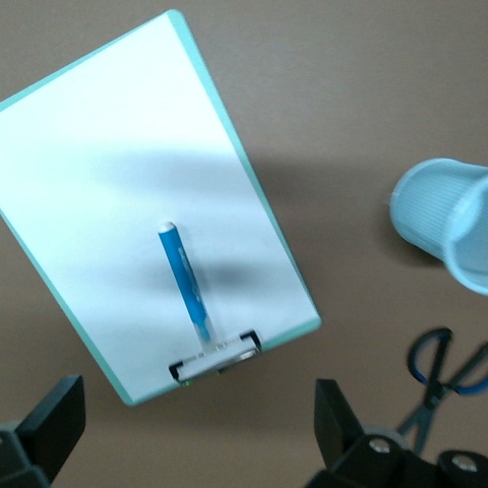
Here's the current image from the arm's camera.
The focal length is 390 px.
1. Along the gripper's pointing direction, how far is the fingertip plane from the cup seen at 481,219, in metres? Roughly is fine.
Approx. 0.19 m
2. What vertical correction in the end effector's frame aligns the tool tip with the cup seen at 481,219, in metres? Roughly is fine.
Up 0.06 m
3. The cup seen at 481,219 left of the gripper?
No
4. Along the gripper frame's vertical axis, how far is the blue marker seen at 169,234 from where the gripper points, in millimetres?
Up 48 mm
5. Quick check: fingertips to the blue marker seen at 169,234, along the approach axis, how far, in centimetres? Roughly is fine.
Approx. 19 cm
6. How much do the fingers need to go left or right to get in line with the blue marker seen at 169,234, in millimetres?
Left 40 mm
